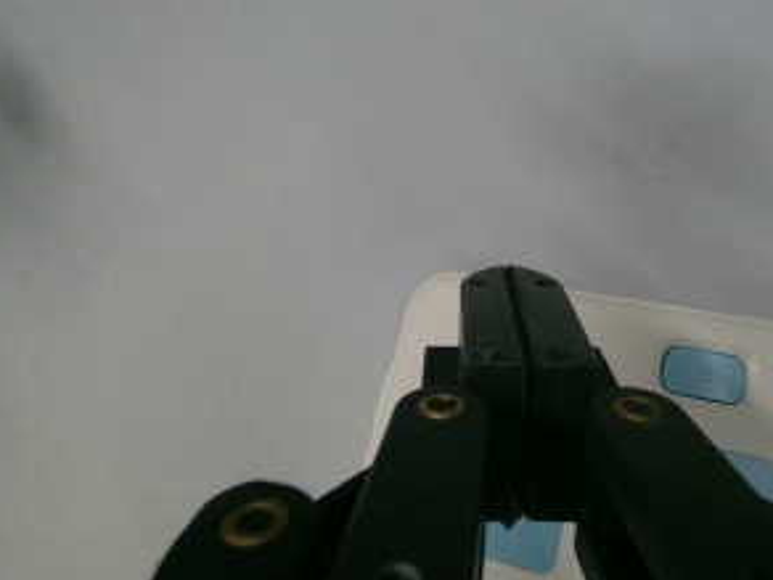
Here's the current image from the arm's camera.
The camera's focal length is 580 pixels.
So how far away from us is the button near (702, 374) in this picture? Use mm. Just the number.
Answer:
130
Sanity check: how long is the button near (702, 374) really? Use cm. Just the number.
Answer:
1.8
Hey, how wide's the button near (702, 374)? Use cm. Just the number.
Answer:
1.2
